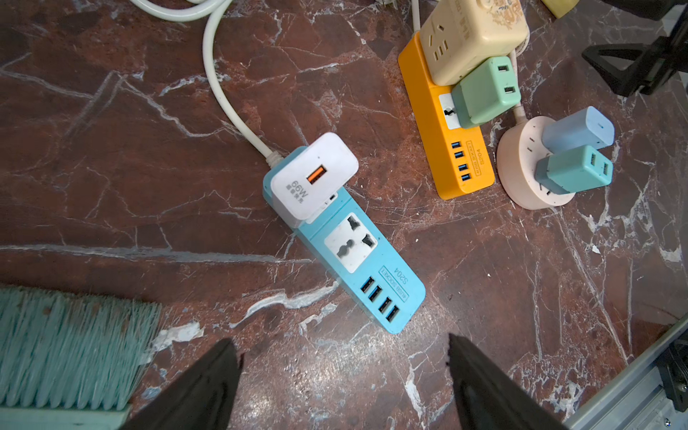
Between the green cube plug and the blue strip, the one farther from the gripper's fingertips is the green cube plug.
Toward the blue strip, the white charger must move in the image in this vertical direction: down.
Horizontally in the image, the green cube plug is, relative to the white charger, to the right.
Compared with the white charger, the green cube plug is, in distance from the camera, farther.
